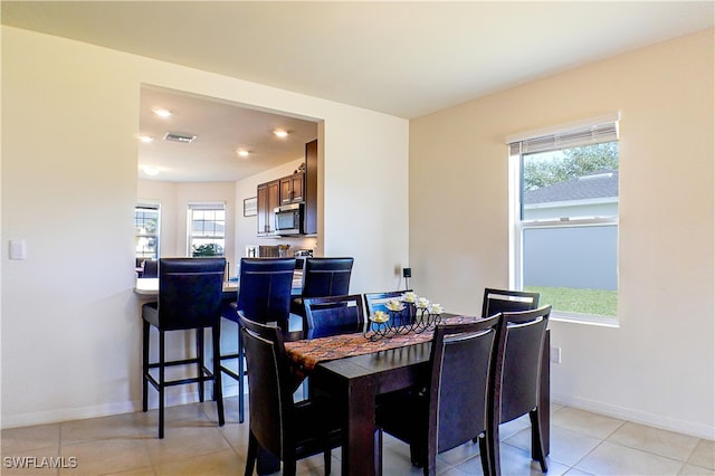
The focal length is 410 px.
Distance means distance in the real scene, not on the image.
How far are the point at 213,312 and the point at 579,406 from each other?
8.94ft

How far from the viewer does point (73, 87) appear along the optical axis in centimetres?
278

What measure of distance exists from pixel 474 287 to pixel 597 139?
62.3 inches

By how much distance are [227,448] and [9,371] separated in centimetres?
149

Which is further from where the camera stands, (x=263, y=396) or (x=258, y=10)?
(x=258, y=10)

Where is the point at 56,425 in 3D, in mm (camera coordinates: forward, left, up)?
(2654, 1928, -1198)

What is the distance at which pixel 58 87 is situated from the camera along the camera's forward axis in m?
2.74

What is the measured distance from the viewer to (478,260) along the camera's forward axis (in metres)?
3.80

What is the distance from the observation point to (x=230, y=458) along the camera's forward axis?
2281mm

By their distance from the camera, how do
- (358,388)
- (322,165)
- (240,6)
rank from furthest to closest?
(322,165), (240,6), (358,388)

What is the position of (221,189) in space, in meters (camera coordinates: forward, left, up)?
(8.41, 2.75, 0.99)

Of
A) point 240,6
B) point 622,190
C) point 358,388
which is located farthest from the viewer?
point 622,190

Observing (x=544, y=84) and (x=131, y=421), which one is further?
(x=544, y=84)

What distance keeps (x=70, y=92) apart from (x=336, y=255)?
238cm

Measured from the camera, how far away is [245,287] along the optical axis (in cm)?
278

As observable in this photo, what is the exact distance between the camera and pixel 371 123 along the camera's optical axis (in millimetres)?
4238

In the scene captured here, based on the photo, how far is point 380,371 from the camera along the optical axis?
1.64 m

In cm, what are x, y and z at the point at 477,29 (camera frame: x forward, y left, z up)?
(260, -75, 131)

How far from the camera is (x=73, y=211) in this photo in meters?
2.78

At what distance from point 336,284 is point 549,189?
192 cm

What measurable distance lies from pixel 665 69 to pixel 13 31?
4.22 meters

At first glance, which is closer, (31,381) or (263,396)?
(263,396)

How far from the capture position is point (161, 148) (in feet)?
18.2
